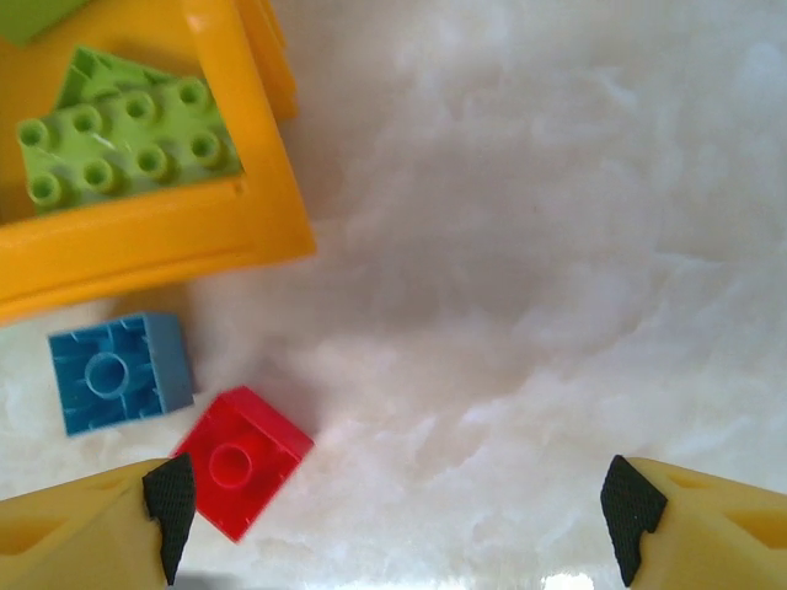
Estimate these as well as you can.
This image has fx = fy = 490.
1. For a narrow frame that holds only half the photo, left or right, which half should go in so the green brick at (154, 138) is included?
Left
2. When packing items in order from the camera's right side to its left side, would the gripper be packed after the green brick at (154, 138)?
No
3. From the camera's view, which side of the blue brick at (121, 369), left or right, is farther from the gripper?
Left
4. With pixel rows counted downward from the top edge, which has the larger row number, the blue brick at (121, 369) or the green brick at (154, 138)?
The blue brick
